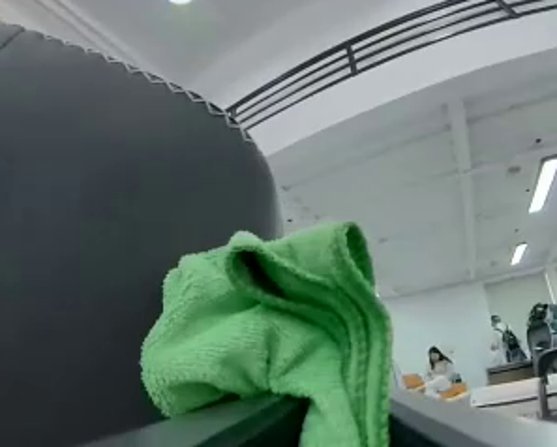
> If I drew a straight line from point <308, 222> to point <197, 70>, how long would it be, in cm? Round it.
348 cm.
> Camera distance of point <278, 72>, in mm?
3491 mm.
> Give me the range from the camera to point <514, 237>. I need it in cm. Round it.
408 cm.
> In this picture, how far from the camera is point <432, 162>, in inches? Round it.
106 in.
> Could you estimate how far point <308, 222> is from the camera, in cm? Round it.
356 cm.
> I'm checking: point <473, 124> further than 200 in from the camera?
No.
